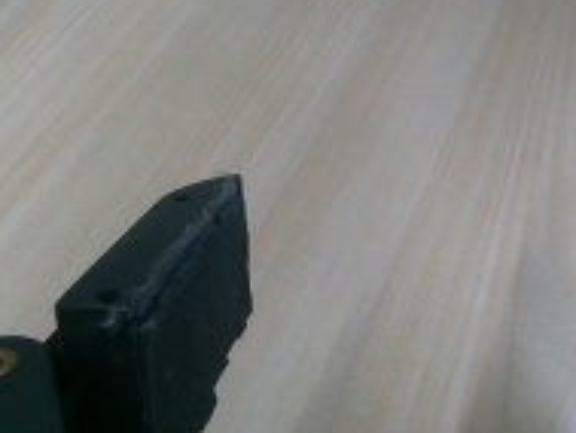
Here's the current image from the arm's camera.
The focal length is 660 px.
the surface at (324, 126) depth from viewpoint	16.6 cm
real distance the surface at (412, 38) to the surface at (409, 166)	4.4 cm
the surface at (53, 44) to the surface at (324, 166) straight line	8.0 cm
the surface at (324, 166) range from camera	16.0 cm
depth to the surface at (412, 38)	18.0 cm
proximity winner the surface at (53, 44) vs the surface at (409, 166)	the surface at (409, 166)
